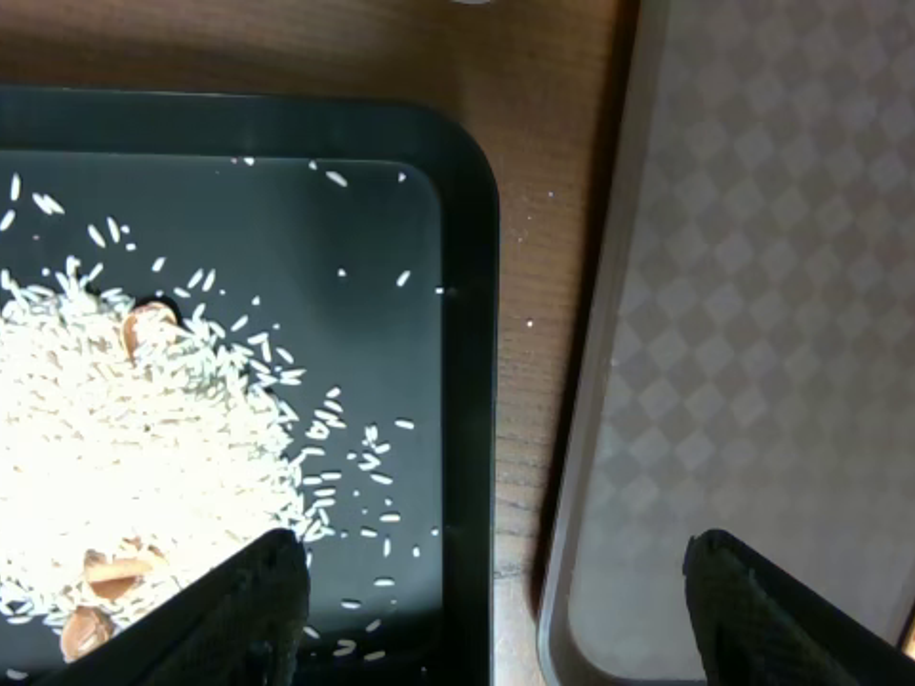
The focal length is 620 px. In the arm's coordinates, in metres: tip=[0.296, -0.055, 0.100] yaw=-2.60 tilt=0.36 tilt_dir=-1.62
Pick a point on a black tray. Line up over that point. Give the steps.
Black tray: pixel (136, 155)
Going straight down, the gripper lands at: (423, 398)
Gap right in the picture: about -0.079 m
Gap up in the picture: about 0.073 m
Picture right, in the arm's axes = (cos(yaw), sin(yaw)) = (cos(-2.60), sin(-2.60)) = (-0.857, -0.516)
Picture up, in the arm's axes = (-sin(yaw), cos(yaw)) = (0.516, -0.857)
Move = gap right * picture right + gap up * picture up = -0.079 * (-0.857, -0.516) + 0.073 * (0.516, -0.857) = (0.105, -0.022) m
Goal = tip + move = (0.296, -0.055) + (0.105, -0.022) = (0.401, -0.077) m
Distance to move = sqrt(0.105^2 + (-0.022)^2) = 0.107 m
Already lined up (within 0.02 m)? 0.107 >= 0.02, so no
